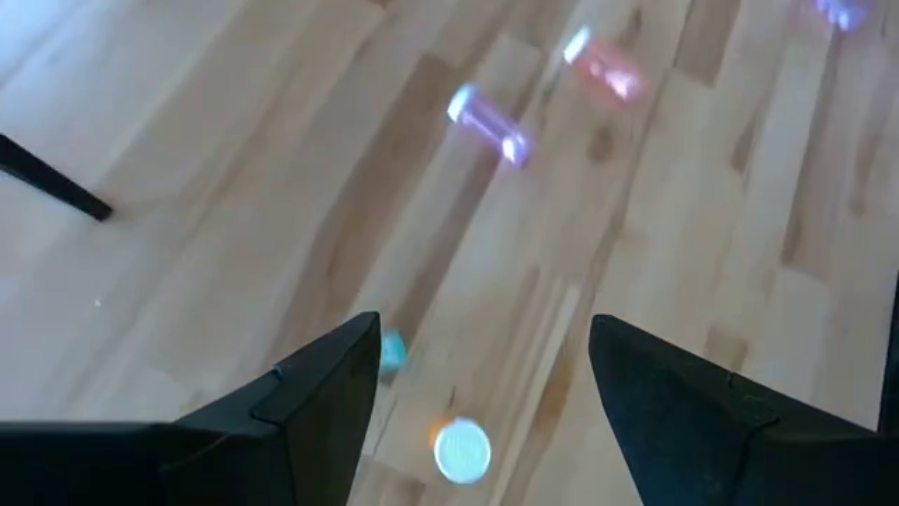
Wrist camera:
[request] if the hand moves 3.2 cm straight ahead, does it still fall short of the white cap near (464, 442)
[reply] yes
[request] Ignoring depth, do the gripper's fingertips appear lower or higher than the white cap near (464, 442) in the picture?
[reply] higher
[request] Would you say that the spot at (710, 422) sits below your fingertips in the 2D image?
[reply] yes
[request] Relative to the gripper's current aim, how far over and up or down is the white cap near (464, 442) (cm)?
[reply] left 0.5 cm and down 10.0 cm
